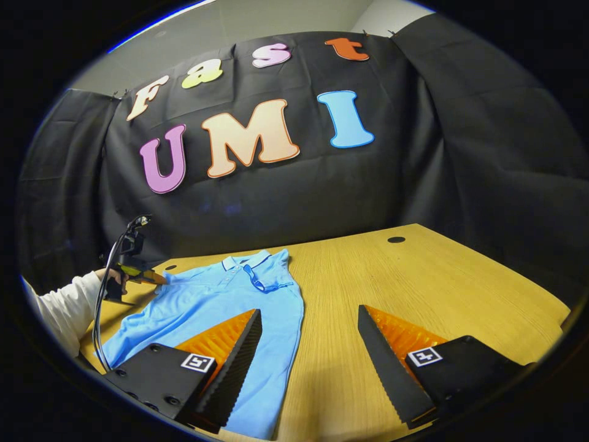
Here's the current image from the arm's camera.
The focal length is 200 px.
Q1. Judging by depth only, is the spot at pixel 253,315 nearer to the viewer than the spot at pixel 310,228? Return a boolean.
A1. true

Q2. distance from camera to the spot at pixel 343,220?
A2. 70 cm

Q3. how far away is the spot at pixel 224,304 from the camera in this shot
A3. 35 cm

Q4. How far off is the spot at pixel 353,173 from whoever took this picture?
A4. 66 cm

Q5. Depth of the spot at pixel 396,304 from the viewer?
A5. 24 cm

Q6. From the camera, how far is the spot at pixel 407,292?
A6. 26 cm

Q7. Tell me the distance between the spot at pixel 224,304 and the spot at pixel 396,304.
A7. 32 cm

